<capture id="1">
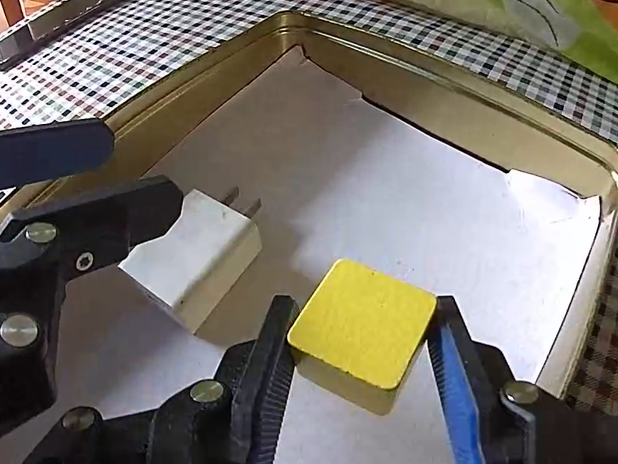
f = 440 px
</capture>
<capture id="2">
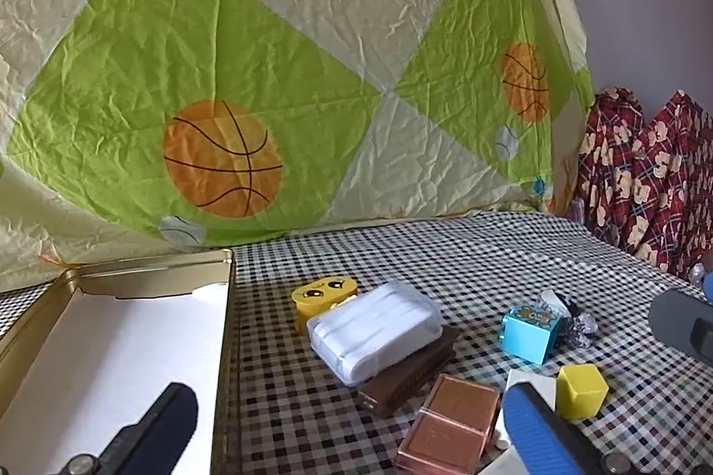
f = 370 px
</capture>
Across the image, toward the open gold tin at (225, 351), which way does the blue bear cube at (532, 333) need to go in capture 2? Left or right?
left
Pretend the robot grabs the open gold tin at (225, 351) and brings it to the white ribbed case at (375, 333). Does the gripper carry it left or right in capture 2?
right
